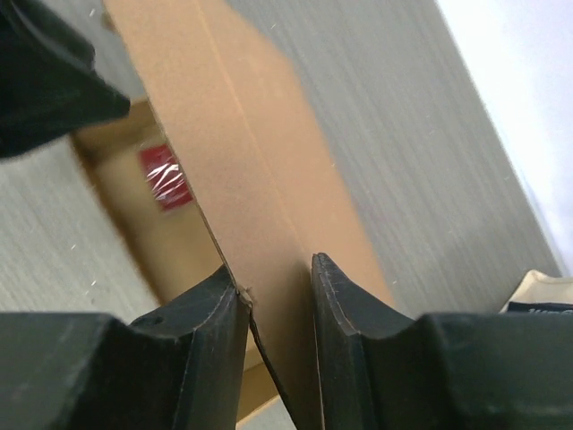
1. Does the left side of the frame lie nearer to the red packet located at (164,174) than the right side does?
yes
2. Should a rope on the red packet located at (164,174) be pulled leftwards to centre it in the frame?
no
